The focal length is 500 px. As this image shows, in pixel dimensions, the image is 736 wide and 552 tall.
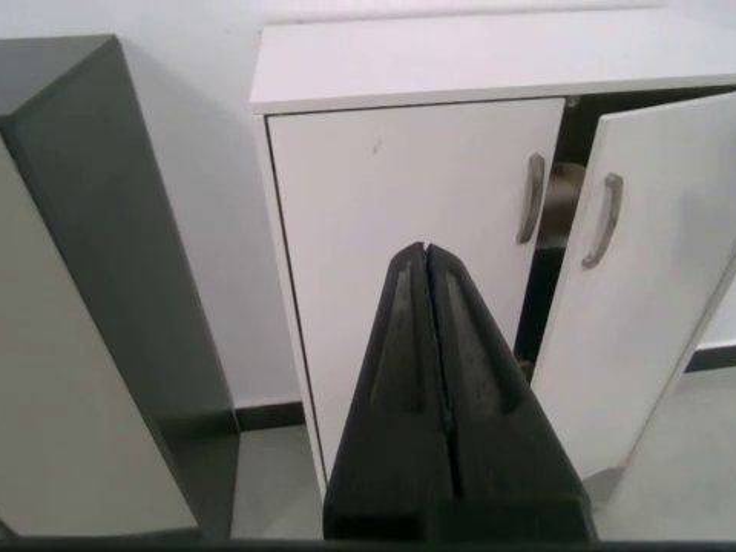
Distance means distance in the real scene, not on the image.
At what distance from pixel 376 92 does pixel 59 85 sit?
29.3 cm

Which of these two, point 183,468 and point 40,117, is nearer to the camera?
point 40,117

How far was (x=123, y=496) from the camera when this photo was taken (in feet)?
2.252

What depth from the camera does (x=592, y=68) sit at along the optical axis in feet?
1.475

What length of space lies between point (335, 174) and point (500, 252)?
0.193 meters

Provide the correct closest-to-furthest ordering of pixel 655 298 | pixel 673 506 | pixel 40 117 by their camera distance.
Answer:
pixel 40 117, pixel 655 298, pixel 673 506

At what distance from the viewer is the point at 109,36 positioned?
593mm

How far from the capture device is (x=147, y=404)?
60.2 centimetres

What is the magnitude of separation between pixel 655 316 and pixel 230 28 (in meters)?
0.652

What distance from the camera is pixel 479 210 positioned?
0.481 meters

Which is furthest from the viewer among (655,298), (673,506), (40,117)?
(673,506)

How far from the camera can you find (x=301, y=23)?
611 mm

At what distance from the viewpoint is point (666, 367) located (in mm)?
715

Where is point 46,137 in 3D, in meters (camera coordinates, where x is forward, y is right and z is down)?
(0.432, -0.273, -0.118)

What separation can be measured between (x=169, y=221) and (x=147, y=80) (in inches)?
7.63

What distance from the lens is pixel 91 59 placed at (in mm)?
528

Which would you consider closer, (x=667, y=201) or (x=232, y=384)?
(x=667, y=201)

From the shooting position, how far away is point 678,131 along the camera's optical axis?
44.5 cm

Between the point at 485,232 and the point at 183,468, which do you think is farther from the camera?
the point at 183,468

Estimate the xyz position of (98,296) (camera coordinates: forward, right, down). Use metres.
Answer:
(0.512, -0.272, 0.021)

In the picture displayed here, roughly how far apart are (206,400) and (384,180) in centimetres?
56.3

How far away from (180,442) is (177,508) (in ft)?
0.355

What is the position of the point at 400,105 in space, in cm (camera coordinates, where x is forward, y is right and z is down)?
(41.2, 2.8, -14.1)
